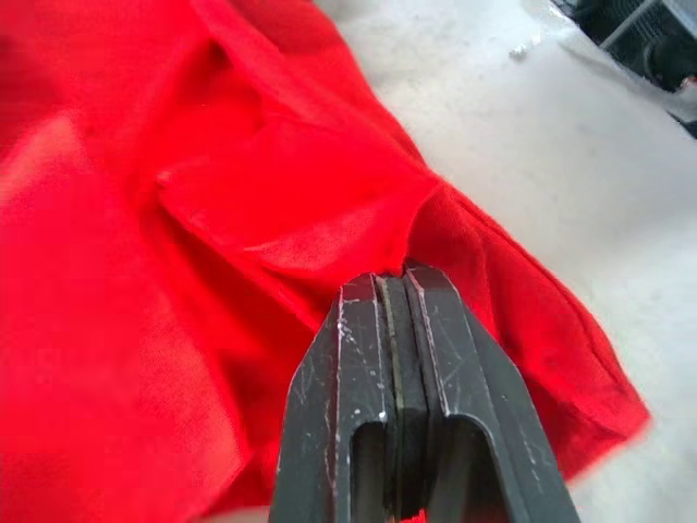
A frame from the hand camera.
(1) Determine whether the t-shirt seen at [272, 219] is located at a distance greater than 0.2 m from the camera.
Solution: No
